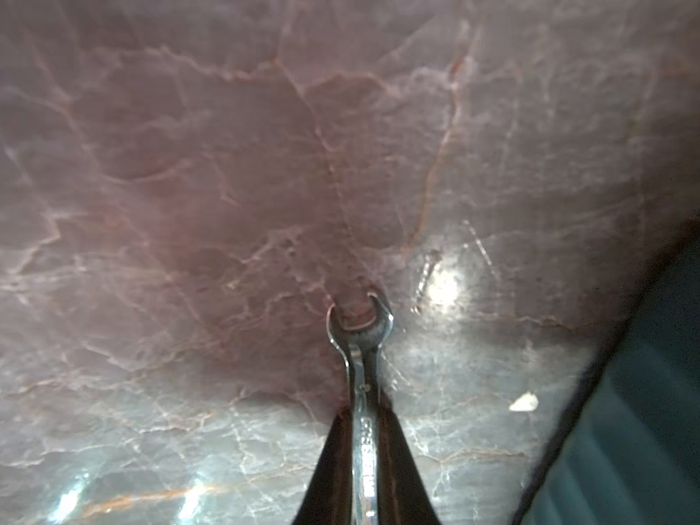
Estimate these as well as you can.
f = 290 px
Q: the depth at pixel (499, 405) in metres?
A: Looking through the camera, pixel (499, 405) is about 0.093 metres away.
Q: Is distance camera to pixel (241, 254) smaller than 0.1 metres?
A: yes
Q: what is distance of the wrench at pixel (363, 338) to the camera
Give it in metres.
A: The wrench at pixel (363, 338) appears at a camera distance of 0.080 metres.
